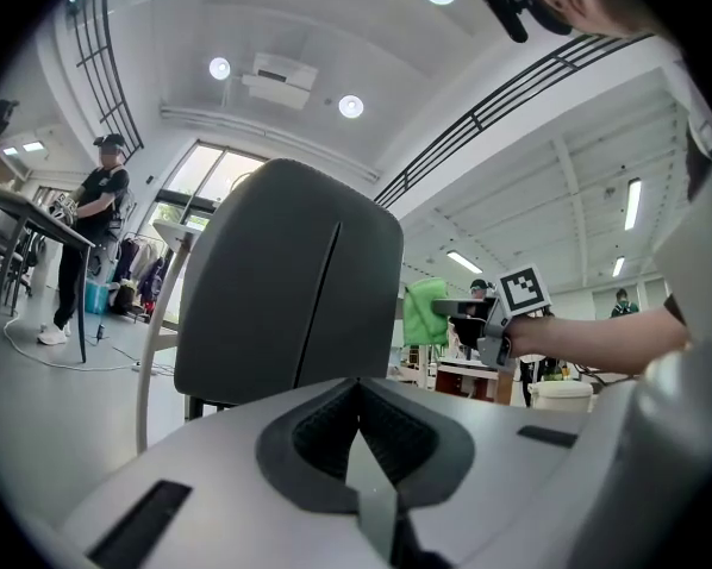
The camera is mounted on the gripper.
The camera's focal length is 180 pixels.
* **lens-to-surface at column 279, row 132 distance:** 135.5 inches.
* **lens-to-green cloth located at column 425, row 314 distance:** 13.4 inches.
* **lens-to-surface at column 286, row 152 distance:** 152.7 inches.
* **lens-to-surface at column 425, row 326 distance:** 13.2 inches.
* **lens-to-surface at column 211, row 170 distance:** 127.9 inches.
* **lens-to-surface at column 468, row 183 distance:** 73.0 inches.
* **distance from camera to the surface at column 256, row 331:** 9.3 inches.
